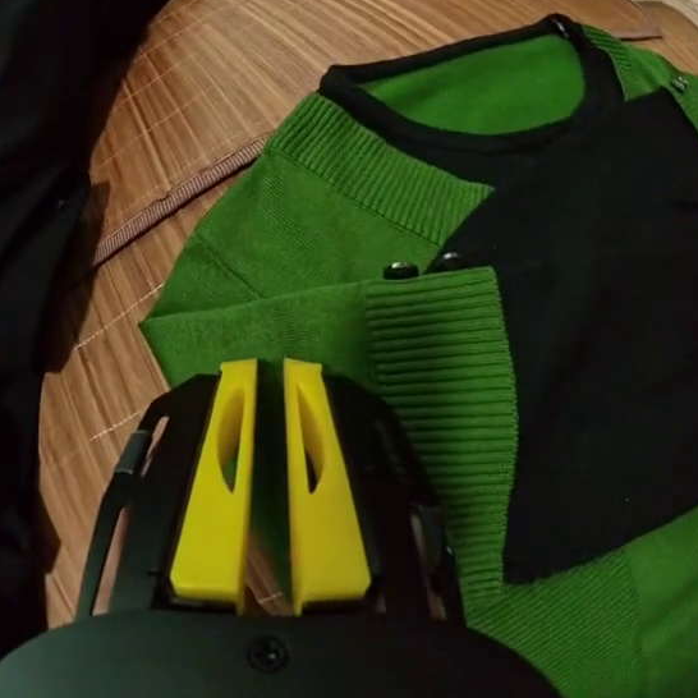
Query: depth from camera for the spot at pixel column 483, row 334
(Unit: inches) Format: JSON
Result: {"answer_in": 6.1}
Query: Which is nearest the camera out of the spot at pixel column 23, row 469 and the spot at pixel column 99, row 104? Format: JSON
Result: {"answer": "spot at pixel column 23, row 469"}
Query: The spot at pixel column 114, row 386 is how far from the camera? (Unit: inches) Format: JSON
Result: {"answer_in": 7.0}
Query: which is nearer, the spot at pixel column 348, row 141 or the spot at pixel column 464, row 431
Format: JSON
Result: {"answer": "spot at pixel column 464, row 431"}
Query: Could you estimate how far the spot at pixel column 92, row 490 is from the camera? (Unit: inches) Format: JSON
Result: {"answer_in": 6.6}
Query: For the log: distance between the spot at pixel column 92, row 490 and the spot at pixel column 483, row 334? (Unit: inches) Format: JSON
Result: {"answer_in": 9.0}
